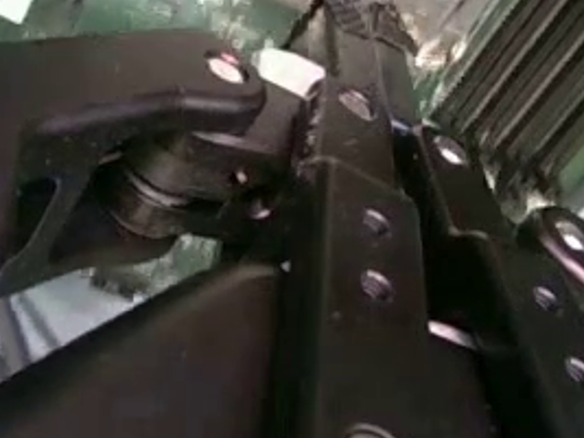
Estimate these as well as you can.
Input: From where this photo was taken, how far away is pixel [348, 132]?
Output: Approx. 4.5 in
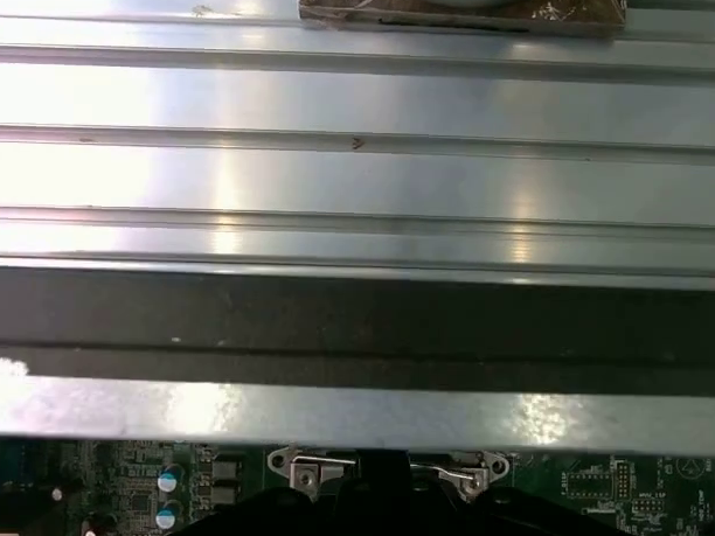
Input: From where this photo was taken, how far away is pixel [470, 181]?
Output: Approx. 9.3 in
